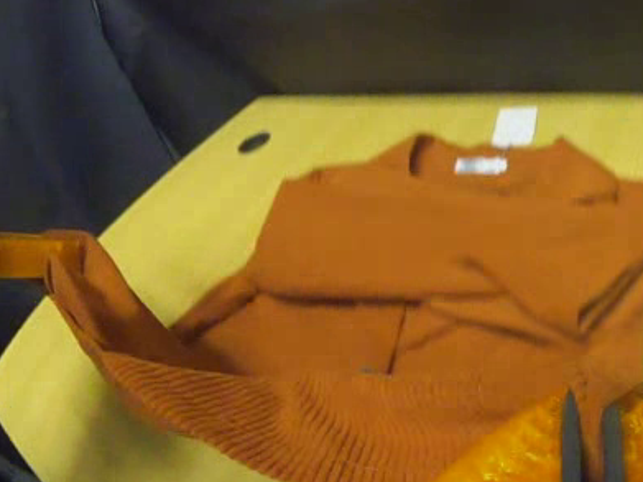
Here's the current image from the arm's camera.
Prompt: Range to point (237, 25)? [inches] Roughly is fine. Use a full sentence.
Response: The range from the camera to point (237, 25) is 30 inches.

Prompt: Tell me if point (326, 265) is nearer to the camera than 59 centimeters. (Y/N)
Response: Y

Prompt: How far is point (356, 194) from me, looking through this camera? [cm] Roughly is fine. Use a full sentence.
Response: The distance from the camera to point (356, 194) is 52 centimeters.

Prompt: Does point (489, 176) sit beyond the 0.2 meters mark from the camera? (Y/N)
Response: Y

